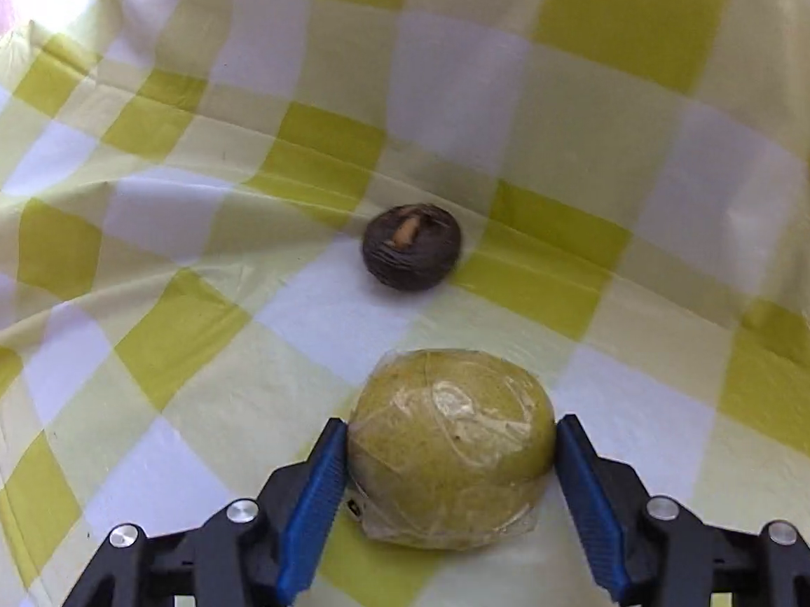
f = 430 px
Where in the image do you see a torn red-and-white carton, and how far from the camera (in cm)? not in the image
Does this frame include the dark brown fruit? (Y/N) Y
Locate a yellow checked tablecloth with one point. 596,138
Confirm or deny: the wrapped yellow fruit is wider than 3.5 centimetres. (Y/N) Y
